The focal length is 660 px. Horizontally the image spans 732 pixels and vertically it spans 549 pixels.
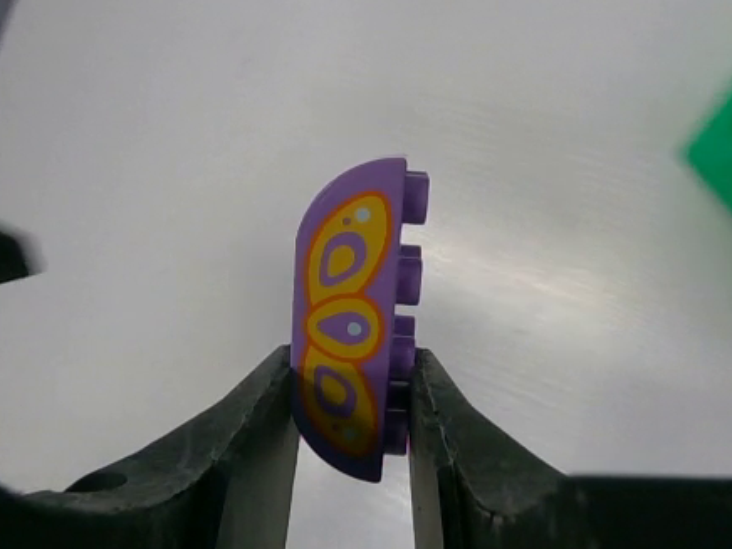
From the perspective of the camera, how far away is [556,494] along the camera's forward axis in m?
0.035

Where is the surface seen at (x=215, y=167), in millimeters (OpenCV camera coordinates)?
(-104, -75, 463)

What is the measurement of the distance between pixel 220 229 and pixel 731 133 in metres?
0.311

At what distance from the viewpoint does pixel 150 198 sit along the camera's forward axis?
48.7 cm

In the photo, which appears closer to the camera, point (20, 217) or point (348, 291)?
point (348, 291)

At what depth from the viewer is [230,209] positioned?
0.449 meters

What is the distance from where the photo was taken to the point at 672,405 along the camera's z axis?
1.003 feet

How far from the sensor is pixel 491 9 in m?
0.386

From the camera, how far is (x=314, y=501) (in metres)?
0.382

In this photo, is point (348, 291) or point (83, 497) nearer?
point (83, 497)

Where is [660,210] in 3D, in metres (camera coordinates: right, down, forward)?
(0.146, -0.032, 0.323)

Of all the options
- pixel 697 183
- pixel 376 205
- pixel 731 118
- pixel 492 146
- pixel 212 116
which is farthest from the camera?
pixel 212 116

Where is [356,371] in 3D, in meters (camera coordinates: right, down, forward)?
(-0.002, 0.018, 0.123)

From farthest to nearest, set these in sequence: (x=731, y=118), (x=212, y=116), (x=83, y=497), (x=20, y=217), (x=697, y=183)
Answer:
1. (x=20, y=217)
2. (x=212, y=116)
3. (x=697, y=183)
4. (x=731, y=118)
5. (x=83, y=497)

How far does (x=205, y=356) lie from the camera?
437 mm

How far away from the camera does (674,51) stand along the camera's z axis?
33.4cm

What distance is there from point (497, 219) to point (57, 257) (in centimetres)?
35.5

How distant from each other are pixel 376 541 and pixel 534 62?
11.00 inches

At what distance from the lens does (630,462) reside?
0.310 m

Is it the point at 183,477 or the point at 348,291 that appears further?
the point at 348,291

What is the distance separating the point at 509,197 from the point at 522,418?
119 millimetres

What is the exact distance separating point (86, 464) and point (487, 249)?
0.324 m

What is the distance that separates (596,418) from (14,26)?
1.970ft
